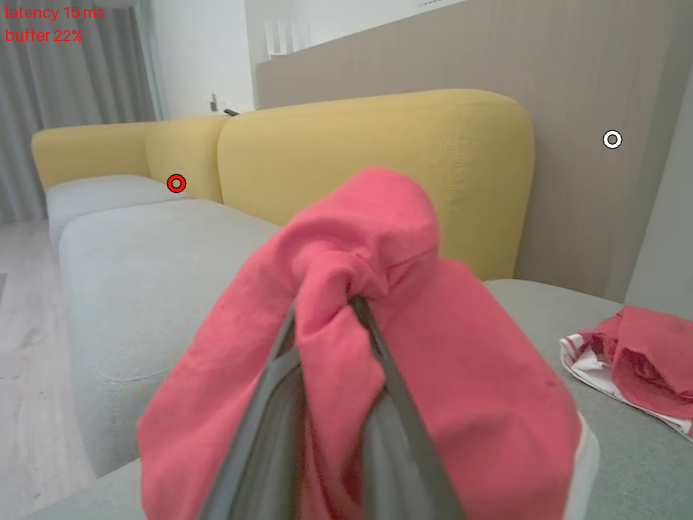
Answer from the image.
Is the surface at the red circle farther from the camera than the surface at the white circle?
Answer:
yes
